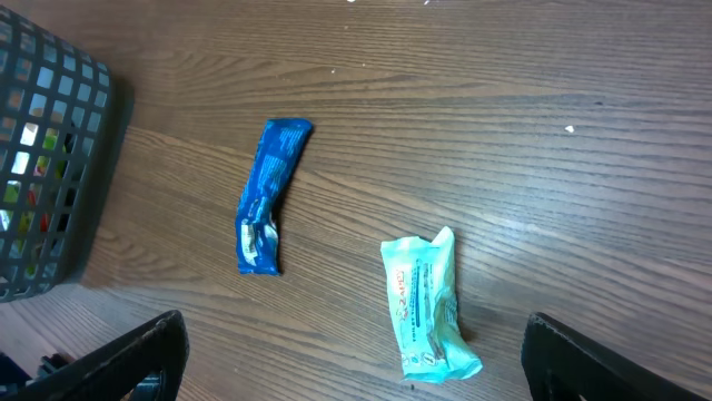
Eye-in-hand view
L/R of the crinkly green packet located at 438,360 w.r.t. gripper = right
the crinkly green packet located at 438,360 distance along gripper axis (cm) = 13.5
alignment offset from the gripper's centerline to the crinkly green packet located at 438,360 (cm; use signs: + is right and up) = (6.8, -16.4)
